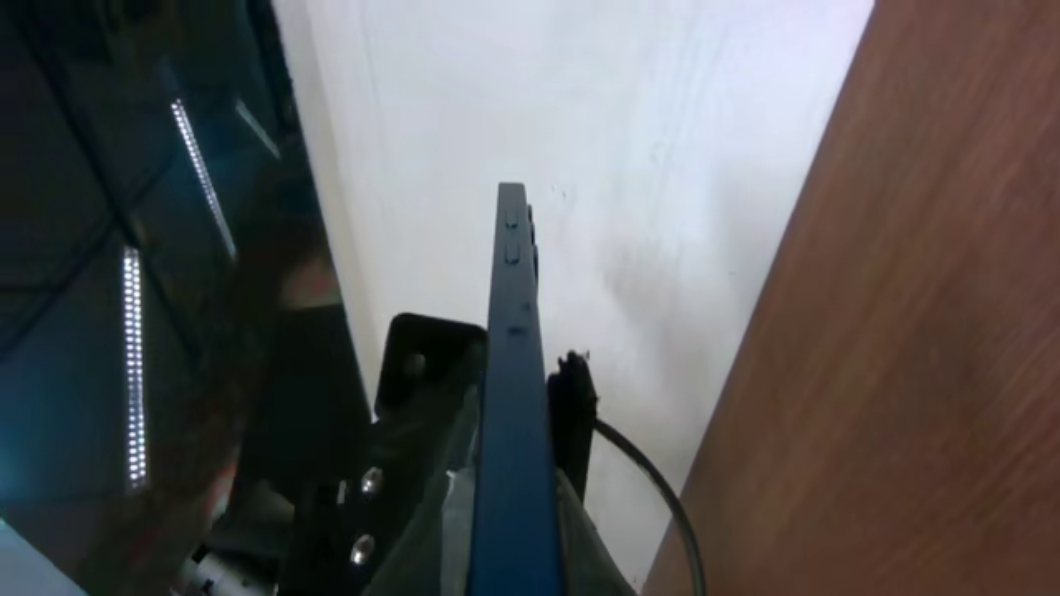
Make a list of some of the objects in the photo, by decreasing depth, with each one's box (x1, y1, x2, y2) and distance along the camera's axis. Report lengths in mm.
- white LED strip light: [171, 99, 237, 260], 1566 mm
- white LED strip light: [123, 247, 147, 490], 1408 mm

